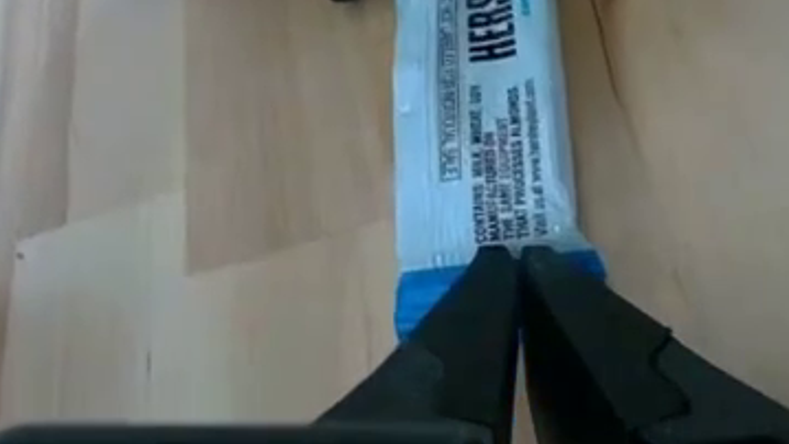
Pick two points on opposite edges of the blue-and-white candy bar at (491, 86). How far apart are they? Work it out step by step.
Physical size ≈ 3.0 cm
Edge pixels: (393, 98), (566, 78)
Apparent size = √((566 - 393)² + (98 - 78)²) = 174 px
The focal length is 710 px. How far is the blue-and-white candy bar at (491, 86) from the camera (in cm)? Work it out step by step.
Depth = focal length · physical size / apparent size = 710 · 3.0 / 174 = 12.2 cm
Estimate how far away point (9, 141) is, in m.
0.168
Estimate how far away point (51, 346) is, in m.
0.140
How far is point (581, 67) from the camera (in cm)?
12.7
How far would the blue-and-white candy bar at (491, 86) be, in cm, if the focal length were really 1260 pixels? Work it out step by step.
Depth = focal length · physical size / apparent size = 1260 · 3.0 / 174 = 21.7 cm
